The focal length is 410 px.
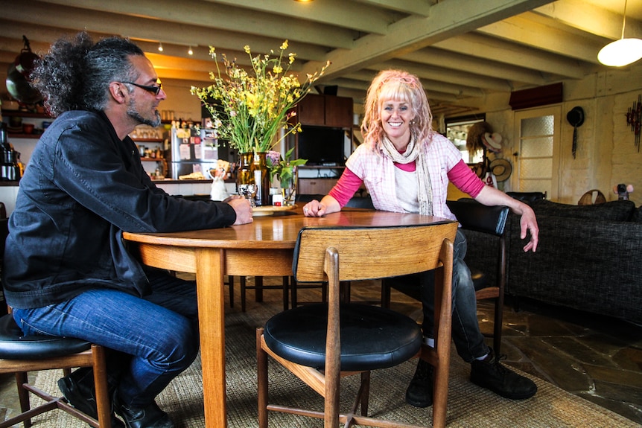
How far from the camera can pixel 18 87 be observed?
4.25 metres

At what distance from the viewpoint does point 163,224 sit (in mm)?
1241

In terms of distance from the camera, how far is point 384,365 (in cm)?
106

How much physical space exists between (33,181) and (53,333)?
17.9 inches

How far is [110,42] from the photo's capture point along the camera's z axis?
1414mm

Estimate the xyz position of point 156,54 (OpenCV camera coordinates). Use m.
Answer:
(-2.49, -2.42, 6.19)

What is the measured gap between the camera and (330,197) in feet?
6.63

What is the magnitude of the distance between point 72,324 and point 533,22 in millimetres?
6496

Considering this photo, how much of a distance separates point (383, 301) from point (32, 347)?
1555mm

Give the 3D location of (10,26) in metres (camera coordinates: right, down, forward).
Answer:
(-3.76, -2.27, 4.93)

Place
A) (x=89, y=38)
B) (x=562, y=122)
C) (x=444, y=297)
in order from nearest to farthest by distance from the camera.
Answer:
(x=444, y=297)
(x=89, y=38)
(x=562, y=122)

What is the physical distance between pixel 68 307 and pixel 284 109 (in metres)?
1.31

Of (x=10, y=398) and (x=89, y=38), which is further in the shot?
(x=10, y=398)

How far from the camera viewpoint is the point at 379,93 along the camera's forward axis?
1925mm

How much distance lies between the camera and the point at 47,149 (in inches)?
46.9

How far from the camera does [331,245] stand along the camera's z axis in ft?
3.21

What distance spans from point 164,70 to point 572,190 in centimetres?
822

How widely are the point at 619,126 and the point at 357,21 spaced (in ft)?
18.7

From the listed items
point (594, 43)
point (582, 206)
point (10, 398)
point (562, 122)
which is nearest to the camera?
point (10, 398)

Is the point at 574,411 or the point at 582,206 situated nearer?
the point at 574,411

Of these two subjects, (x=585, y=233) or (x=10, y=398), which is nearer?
(x=10, y=398)

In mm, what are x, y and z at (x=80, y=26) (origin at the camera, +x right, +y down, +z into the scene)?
(-2750, -2149, 4664)

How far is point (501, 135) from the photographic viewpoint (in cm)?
936
